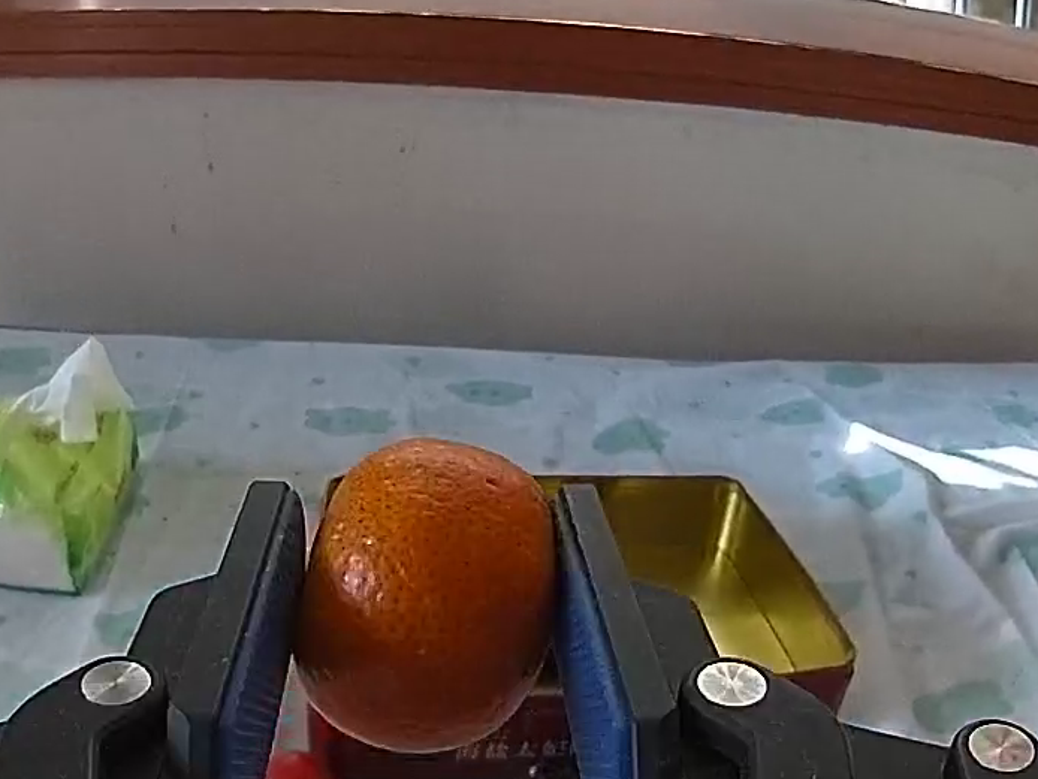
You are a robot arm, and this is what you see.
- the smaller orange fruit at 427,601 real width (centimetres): 2.9
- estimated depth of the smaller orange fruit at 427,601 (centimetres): 9.8
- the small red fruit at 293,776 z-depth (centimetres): 30.8
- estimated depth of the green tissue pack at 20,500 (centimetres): 42.7
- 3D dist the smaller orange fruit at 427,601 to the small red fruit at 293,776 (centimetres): 26.6
